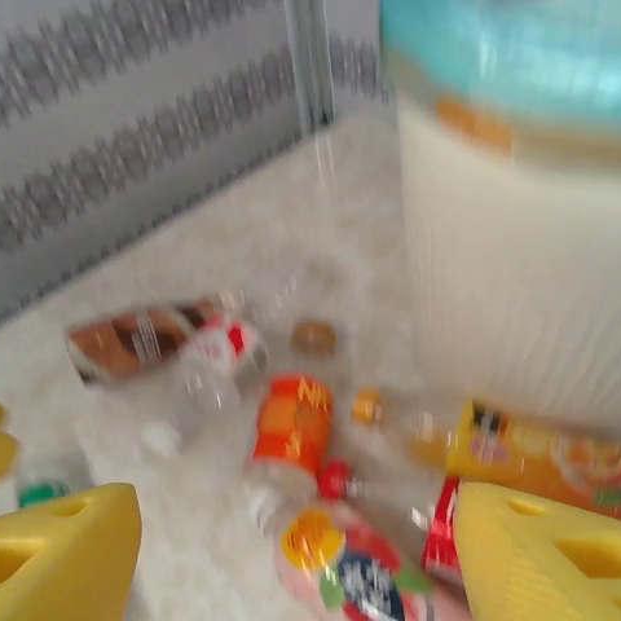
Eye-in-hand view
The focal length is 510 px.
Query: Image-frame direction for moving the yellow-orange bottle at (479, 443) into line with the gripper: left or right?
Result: Left.
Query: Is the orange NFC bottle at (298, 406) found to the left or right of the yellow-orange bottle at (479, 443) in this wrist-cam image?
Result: Left.
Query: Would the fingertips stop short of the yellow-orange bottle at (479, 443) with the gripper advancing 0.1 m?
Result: Yes.
